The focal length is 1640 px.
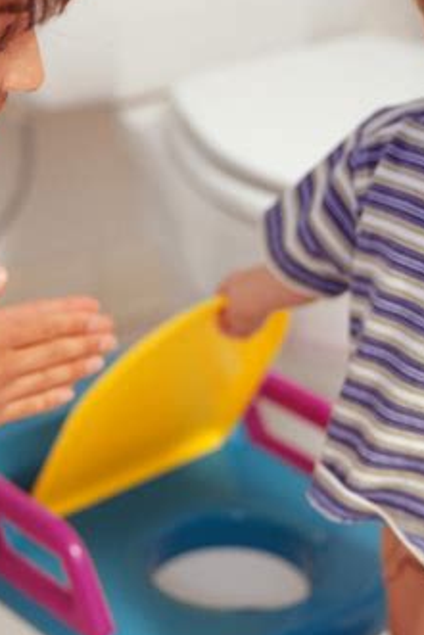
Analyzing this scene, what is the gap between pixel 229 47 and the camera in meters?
1.70

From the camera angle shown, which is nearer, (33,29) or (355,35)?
(33,29)

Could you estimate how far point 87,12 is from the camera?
1575 millimetres

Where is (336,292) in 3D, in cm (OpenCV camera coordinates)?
(8, -2, 112)

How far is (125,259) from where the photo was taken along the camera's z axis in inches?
79.0

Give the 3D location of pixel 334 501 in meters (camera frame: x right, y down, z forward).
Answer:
(0.08, 0.12, 1.04)

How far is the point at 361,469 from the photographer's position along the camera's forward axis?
1.03 meters

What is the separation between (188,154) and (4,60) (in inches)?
22.2

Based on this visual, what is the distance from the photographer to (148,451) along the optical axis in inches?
53.8

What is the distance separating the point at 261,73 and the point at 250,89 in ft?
0.14

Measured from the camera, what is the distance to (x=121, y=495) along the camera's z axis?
136 centimetres

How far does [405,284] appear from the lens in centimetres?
99

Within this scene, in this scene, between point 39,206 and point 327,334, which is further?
point 39,206

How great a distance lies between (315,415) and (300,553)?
113mm

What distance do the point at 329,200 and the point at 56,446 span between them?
0.33 m

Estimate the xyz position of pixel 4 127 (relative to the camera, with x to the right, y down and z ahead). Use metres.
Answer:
(-0.23, -0.21, 1.84)

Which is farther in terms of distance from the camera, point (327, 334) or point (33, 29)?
point (327, 334)

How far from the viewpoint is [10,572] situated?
1.24 meters

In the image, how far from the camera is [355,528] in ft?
4.22

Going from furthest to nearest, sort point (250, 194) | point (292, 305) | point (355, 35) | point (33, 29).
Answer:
point (355, 35) > point (250, 194) > point (292, 305) > point (33, 29)

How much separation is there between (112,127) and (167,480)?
663 millimetres

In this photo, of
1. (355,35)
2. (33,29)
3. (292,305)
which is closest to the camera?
(33,29)

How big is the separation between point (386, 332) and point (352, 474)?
10 cm
